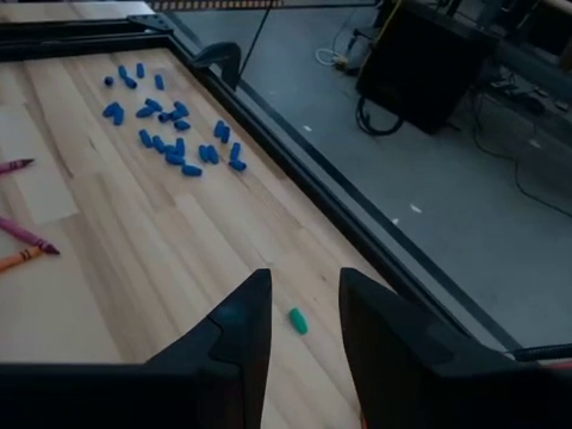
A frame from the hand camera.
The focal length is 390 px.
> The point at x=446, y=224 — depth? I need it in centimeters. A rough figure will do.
Somewhere near 190 centimeters.
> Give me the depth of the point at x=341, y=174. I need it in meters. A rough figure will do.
About 1.94 meters.
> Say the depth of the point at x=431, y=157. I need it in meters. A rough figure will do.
Roughly 2.27 meters.
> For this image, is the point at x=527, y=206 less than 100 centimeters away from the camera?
No
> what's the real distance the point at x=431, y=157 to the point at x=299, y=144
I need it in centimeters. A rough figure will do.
My estimate is 81 centimeters.
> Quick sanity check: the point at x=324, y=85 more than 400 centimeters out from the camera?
No
